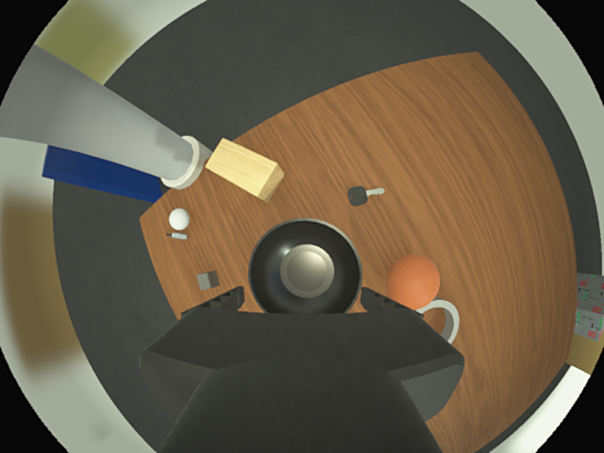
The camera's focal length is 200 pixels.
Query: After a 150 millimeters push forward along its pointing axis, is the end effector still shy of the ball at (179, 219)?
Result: no
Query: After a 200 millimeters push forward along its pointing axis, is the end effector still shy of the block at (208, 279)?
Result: no
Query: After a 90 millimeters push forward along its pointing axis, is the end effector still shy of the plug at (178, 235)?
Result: yes
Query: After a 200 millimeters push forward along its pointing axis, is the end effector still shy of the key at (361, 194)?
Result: no
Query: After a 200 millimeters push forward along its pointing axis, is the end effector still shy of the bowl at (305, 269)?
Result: no
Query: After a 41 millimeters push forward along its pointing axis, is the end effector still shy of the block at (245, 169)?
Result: yes
